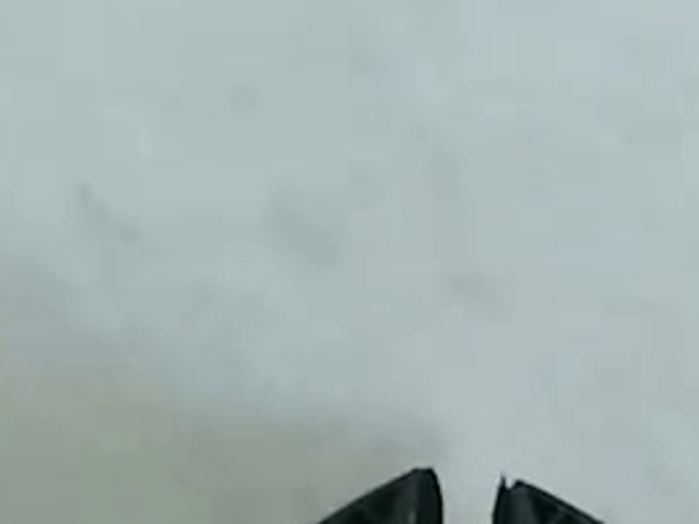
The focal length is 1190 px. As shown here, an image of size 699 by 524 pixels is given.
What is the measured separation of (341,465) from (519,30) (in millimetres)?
57

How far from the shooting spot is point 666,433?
0.483 ft

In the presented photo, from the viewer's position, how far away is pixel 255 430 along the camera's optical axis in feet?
0.485

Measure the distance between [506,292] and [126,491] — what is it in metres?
0.053

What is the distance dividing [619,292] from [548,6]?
3.5cm

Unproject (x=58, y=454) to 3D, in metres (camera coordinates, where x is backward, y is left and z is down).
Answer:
(-0.149, 0.035, 0.023)

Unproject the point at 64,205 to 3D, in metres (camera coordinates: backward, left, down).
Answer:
(-0.145, 0.033, -0.006)

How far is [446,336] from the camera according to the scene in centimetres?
14.6

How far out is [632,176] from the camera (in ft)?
0.471

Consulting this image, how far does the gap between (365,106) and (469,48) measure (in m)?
0.014

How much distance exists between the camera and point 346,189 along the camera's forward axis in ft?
0.472

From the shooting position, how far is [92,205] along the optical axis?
0.145 m

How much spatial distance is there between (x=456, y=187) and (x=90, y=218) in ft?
0.141

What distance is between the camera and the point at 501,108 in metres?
0.143

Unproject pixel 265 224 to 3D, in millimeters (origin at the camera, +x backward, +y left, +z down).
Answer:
(-145, 10, -4)

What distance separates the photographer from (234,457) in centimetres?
14.8

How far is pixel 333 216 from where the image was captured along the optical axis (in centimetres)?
14.4

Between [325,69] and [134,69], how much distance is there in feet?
0.071
